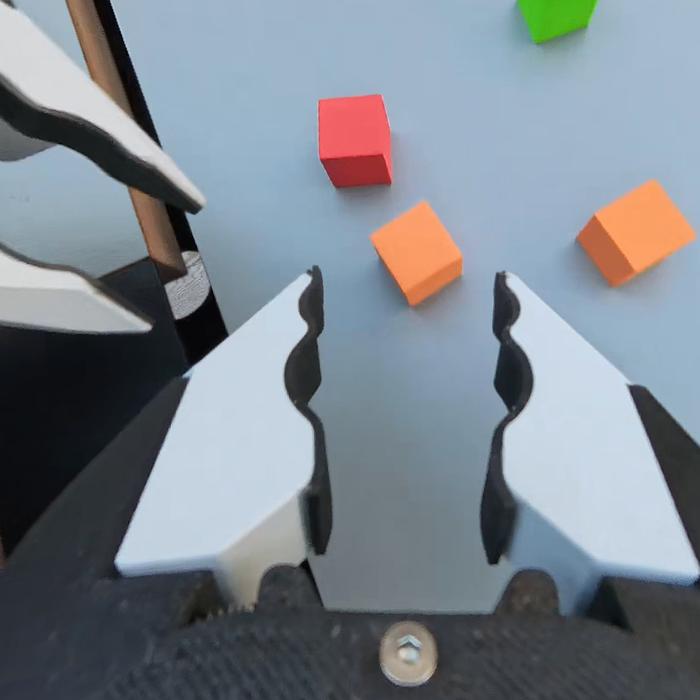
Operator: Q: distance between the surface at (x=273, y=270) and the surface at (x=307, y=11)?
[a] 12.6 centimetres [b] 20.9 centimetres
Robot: a
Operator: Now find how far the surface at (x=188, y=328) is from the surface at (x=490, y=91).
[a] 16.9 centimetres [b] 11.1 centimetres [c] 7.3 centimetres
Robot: a
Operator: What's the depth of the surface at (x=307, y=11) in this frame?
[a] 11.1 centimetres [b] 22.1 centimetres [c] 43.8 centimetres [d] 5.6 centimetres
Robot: b
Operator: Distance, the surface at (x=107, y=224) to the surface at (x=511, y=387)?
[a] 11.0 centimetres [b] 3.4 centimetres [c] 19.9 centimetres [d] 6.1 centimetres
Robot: c
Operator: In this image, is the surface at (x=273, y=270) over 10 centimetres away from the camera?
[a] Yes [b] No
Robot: a
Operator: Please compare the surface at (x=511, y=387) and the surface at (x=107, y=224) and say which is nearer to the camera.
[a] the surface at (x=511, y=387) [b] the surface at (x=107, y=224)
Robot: a
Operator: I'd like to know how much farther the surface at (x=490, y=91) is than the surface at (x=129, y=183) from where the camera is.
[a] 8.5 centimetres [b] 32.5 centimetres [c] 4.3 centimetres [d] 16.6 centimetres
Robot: c
